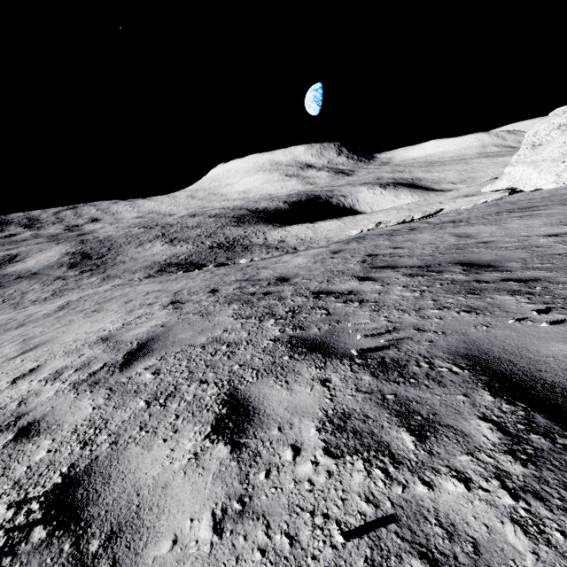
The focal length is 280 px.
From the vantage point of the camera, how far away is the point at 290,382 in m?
2.40

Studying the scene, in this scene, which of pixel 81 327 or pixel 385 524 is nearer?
pixel 385 524

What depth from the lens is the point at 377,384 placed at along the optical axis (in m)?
2.12

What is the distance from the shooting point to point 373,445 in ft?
5.25

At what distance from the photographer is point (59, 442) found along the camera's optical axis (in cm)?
227

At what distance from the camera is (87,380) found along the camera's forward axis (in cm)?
336

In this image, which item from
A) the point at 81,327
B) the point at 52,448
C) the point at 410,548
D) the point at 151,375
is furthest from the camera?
the point at 81,327

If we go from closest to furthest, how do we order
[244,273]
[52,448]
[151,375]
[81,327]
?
[52,448] → [151,375] → [81,327] → [244,273]

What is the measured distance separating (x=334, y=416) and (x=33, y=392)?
3.71 m

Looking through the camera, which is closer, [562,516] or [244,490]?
[562,516]

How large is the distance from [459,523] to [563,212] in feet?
38.1

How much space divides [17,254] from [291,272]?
3667 inches

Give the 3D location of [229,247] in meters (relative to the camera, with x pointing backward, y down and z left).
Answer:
(-54.84, -6.94, 10.37)

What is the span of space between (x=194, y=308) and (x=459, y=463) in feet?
17.5

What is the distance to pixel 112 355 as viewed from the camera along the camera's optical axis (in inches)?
158

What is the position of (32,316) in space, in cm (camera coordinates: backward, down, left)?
(-1293, 152, 1145)

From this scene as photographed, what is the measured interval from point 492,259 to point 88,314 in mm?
10959

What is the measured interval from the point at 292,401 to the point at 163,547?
109cm

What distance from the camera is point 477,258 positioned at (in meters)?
5.74

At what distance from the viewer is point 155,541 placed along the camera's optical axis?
1326 millimetres

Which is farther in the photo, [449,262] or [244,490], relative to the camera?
[449,262]

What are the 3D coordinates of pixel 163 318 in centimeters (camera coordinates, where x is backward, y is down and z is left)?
(-564, 70, 239)

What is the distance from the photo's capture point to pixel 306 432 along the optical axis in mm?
1799
